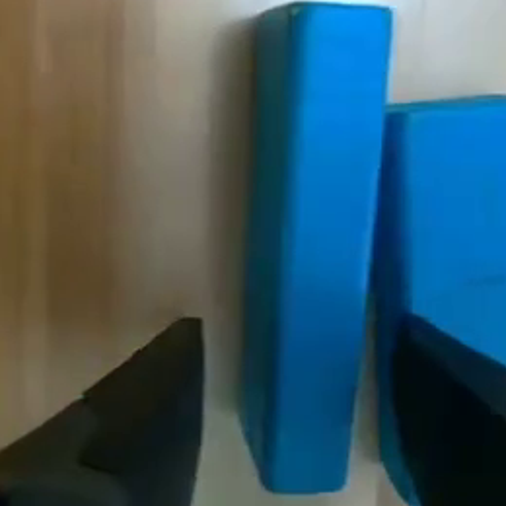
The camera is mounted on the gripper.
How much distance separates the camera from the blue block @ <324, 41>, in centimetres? 8.6 centimetres
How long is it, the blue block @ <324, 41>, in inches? 3.0 inches
